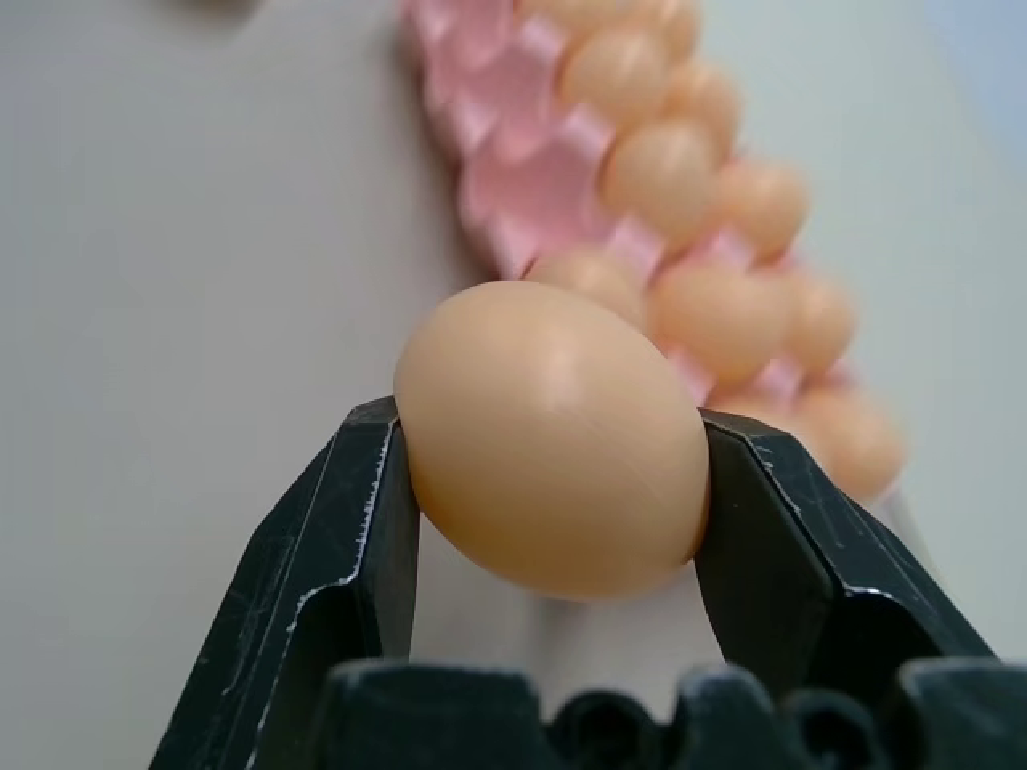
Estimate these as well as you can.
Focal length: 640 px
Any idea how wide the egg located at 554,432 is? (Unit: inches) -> I'd put it at 1.5 inches.
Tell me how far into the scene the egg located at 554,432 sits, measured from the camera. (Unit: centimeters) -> The depth is 7.7 centimeters.
